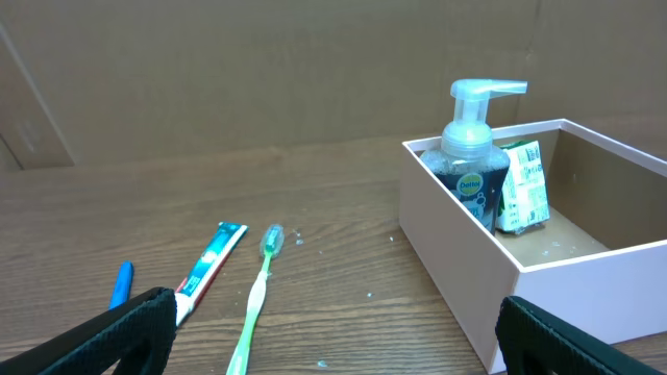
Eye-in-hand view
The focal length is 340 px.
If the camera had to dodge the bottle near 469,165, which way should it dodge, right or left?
left
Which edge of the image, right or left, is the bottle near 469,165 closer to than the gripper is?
right
